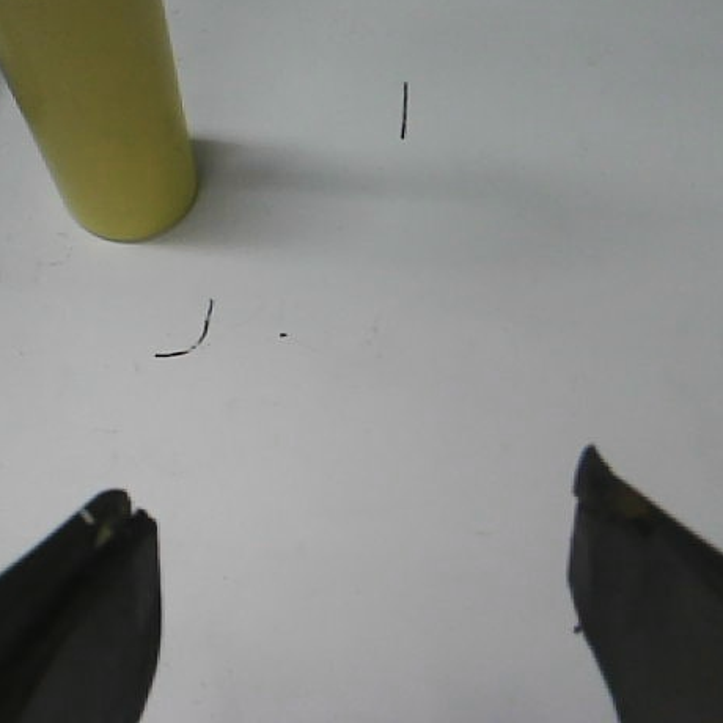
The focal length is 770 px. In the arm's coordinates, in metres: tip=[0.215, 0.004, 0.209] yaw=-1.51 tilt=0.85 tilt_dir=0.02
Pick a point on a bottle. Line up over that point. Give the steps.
Bottle: at (77, 38)
Spot straight below the gripper: (344, 664)
Error right in the image ≈ -0.086 m
Error up in the image ≈ 0.178 m
Image right, in the arm's axes = (cos(yaw), sin(yaw)) = (cos(-1.51), sin(-1.51)) = (0.061, -0.998)
Image up, in the arm's axes = (-sin(yaw), cos(yaw)) = (0.998, 0.061)
Move = error right × image right + error up × image up = -0.086 × (0.061, -0.998) + 0.178 × (0.998, 0.061) = (0.172, 0.097) m
Target = tip + move = (0.215, 0.004) + (0.172, 0.097) = (0.387, 0.101) m
Distance to move = √(0.172² + 0.097²) = 0.197 m
Lined up before the move (within 0.02 m)? 0.197 ≥ 0.02, so no
